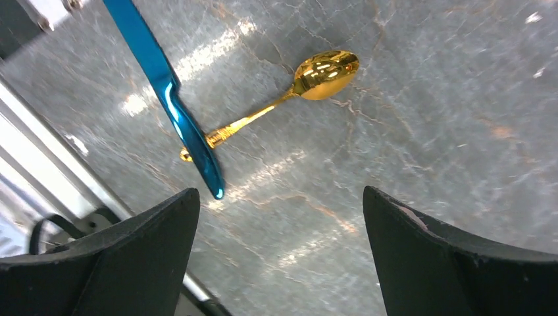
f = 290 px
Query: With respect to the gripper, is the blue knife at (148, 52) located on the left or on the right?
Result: That's left.
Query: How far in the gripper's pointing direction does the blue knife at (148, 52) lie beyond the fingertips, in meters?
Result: That'd be 0.118 meters.
